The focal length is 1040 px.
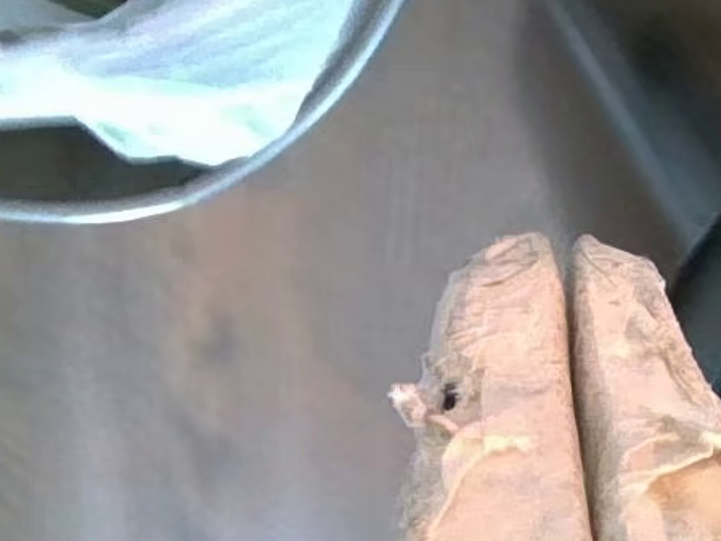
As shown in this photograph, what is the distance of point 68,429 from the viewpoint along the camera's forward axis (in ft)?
2.26

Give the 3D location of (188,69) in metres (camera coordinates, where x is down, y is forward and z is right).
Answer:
(-0.039, 0.210, -0.033)

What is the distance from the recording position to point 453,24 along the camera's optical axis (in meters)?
0.57

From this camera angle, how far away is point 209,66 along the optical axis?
211 mm

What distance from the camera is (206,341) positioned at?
653 mm

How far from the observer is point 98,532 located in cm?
72.7

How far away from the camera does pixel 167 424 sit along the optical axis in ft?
2.24

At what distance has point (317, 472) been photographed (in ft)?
2.29

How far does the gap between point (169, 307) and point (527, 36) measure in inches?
10.49

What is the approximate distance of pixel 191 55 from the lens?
21.0 cm

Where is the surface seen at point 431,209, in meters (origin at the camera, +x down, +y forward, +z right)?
(-0.035, 0.611, 0.043)

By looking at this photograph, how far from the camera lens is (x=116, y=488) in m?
0.71

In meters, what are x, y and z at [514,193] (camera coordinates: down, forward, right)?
(-0.044, 0.604, 0.091)

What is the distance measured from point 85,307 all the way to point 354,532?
239 millimetres
